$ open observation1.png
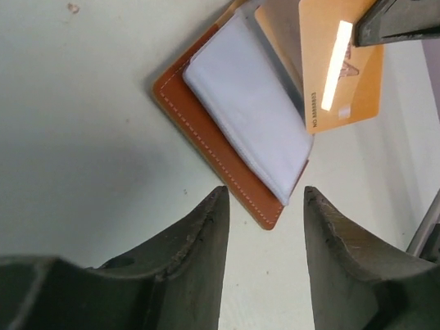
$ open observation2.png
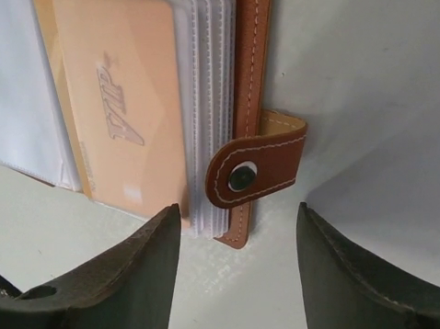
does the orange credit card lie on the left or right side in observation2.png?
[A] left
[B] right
A
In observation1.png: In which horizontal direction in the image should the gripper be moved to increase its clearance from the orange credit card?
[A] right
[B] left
B
